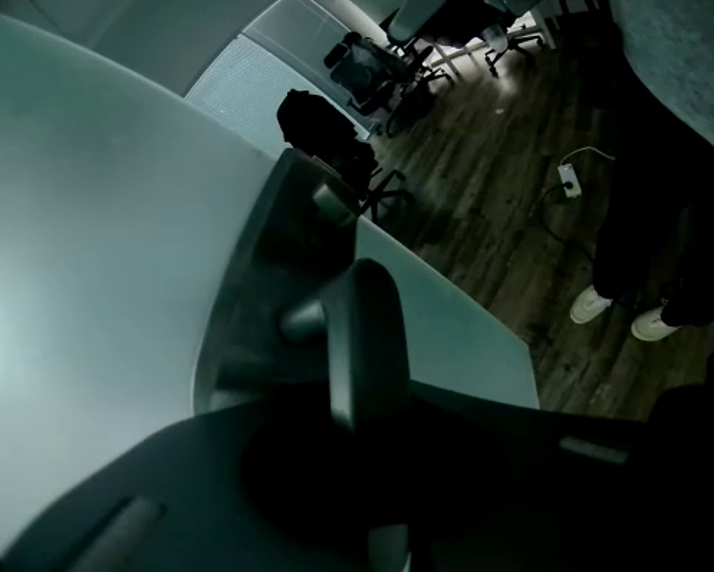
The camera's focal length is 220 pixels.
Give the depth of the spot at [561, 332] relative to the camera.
Approximately 0.642 m
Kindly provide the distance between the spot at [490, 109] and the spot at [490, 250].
Approximately 1.255 m
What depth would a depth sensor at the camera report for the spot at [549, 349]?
Approximately 0.661 m
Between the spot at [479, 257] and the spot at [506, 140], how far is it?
Approximately 0.862 m
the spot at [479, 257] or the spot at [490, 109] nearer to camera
The spot at [479, 257]
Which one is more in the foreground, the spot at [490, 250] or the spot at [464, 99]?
The spot at [490, 250]
